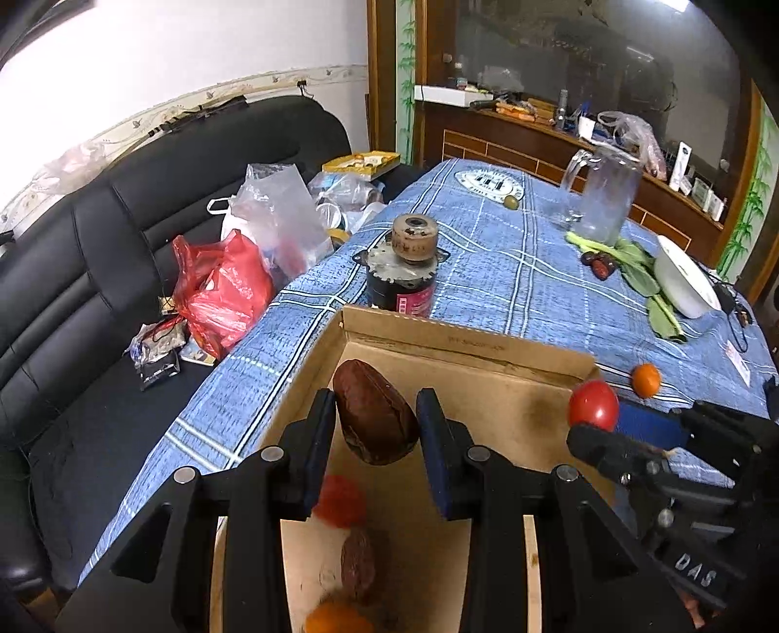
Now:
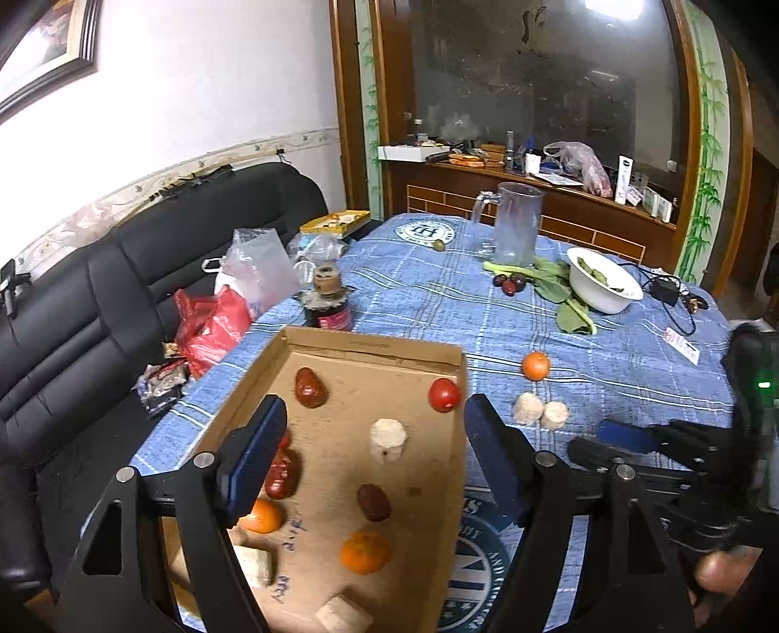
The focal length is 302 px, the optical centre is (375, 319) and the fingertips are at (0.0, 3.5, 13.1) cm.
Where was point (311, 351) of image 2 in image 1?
[382, 344]
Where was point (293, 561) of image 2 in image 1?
out of view
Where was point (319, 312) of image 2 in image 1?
[401, 287]
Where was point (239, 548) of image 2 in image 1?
out of view
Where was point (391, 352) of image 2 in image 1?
[505, 356]
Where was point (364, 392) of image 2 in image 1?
[465, 409]
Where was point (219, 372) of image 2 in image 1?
[246, 365]
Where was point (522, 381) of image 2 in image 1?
[631, 398]
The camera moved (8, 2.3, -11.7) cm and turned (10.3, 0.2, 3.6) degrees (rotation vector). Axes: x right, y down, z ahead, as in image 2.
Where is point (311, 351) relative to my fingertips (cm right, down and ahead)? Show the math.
Match in image 1: (382, 344)
Lens distortion: small
Corrected for the turn = (382, 344) rotated by (-10.3, -0.2, -3.6) degrees = (384, 400)
Parallax in x = 384 − 311 = 73 px
Pixels from centre = 384 − 375 = 9 px
Depth = (focal length × move right − pixels from centre × move ahead) / parallax = (302 × 8 − 9 × (-11.7)) / 73 = (2416 − (-105.3)) / 73 = 2521.3 / 73 = 34.5 cm
Right of the camera = (x − centre x) × depth / focal length = (311 − 375) × 34.5 / 302 = -7.3 cm
Down from the camera = (y − centre y) × depth / focal length = (351 − 319) × 34.5 / 302 = 3.7 cm
Offset = (right, down, depth) − fingertips = (-7.3, 3.7, 34.5) − (0.0, 3.5, 13.1) = (-7.3, 0.2, 21.4) cm
Is that point where the fingertips would close? no
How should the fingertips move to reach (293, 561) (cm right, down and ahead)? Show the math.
Match in image 1: out of view, so can't triangulate
Depth ≈ 16.0 cm
Right of the camera ≈ -6.0 cm
Down from the camera ≈ 17.6 cm
Offset = (right, down, depth) − fingertips = (-6.0, 17.6, 16.0) − (0.0, 3.5, 13.1) = (-6.0, 14.1, 2.9) cm
Is that point where the fingertips would close? no
